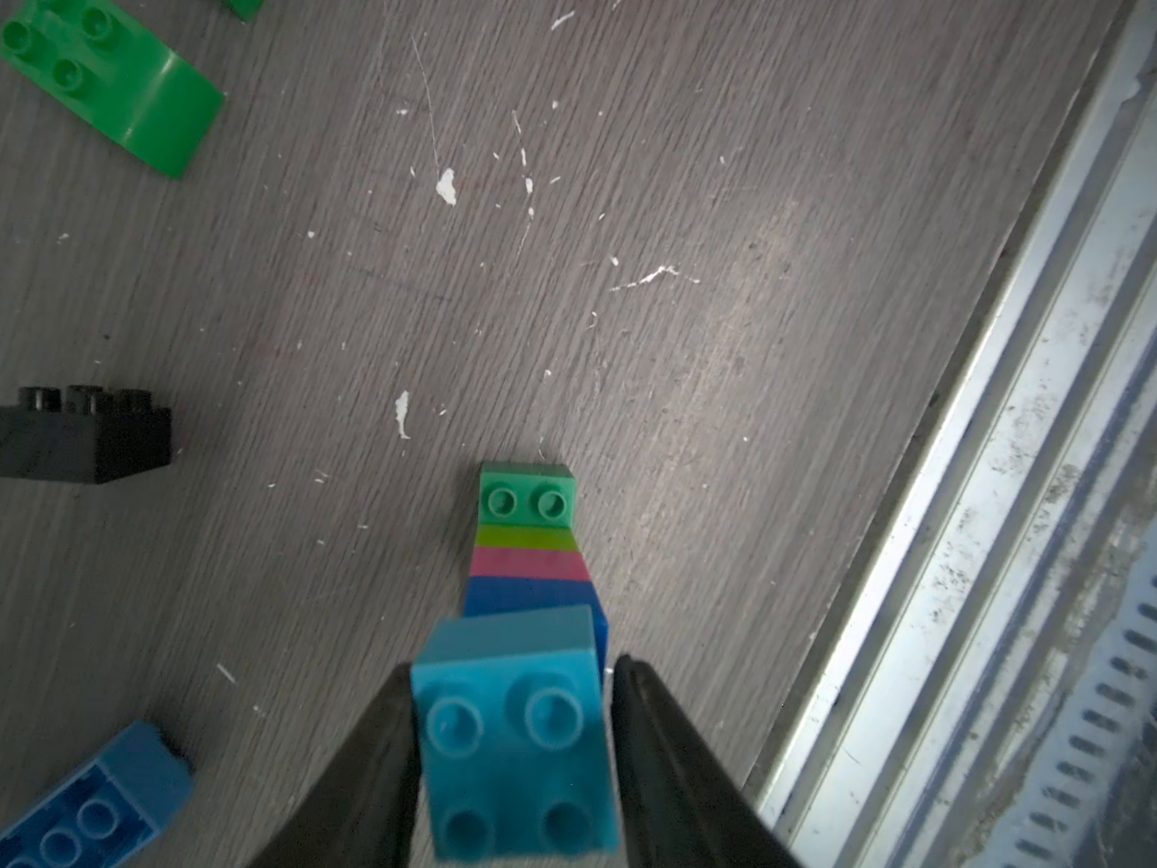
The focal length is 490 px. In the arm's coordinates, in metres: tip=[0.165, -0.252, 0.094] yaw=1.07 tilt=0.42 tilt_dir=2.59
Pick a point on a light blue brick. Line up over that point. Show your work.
Light blue brick: at (514, 736)
Where the gripper would land: (513, 692)
Error right in the picture ≈ -0.001 m
Error up in the picture ≈ 0.005 m, ignoring height (the point only appears below the landing spot because of the viewpoint)
Picture right, in the arm's axes = (cos(yaw), sin(yaw)) = (cos(1.07), sin(1.07)) = (0.480, 0.877)
Picture up, in the arm's axes = (-sin(yaw), cos(yaw)) = (-0.877, 0.480)
Move = error right * picture right + error up * picture up = -0.001 * (0.480, 0.877) + 0.005 * (-0.877, 0.480) = (-0.005, 0.002) m
Target = tip + move = (0.165, -0.252) + (-0.005, 0.002) = (0.160, -0.250) m
Length of the move = sqrt((-0.005)^2 + 0.002^2) = 0.005 m
Already lined up (within 0.02 m)? 0.005 < 0.02, so yes
